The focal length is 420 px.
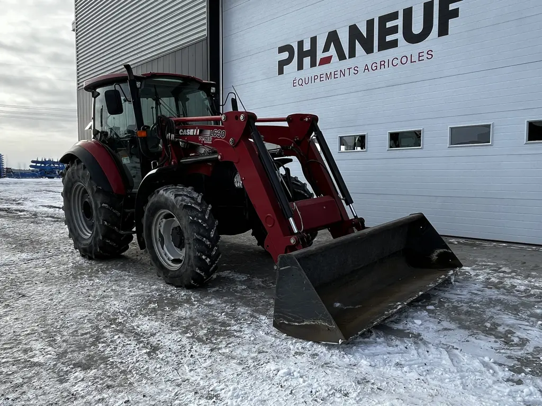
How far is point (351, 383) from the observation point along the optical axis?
7.89ft

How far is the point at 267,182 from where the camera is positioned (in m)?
3.69

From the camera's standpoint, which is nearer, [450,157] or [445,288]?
[445,288]

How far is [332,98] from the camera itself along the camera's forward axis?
8492 mm

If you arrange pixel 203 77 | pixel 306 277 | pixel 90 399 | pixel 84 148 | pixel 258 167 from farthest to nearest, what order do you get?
pixel 203 77 → pixel 84 148 → pixel 258 167 → pixel 306 277 → pixel 90 399

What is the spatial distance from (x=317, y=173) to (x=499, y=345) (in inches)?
91.7

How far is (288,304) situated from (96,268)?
9.84ft

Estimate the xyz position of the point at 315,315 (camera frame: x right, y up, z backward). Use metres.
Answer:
(0.30, -0.77, -2.83)

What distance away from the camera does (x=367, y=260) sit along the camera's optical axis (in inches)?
146

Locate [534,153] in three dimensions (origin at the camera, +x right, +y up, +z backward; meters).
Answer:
(3.92, 0.74, -6.17)

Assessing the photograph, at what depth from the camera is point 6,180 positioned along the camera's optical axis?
2542 centimetres

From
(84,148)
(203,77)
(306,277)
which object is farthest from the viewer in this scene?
(203,77)

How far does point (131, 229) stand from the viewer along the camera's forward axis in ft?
17.3

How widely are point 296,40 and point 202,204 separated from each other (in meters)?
6.24

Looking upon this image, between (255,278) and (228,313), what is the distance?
109 cm

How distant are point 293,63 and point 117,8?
8.34 meters

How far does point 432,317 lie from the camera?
3.40 meters

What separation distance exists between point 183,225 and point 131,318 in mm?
948

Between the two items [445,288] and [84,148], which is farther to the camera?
[84,148]

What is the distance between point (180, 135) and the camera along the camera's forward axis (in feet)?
14.8

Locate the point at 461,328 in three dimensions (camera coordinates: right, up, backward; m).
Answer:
(1.47, -0.97, -3.21)

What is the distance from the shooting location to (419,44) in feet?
23.6

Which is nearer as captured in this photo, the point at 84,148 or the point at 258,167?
the point at 258,167
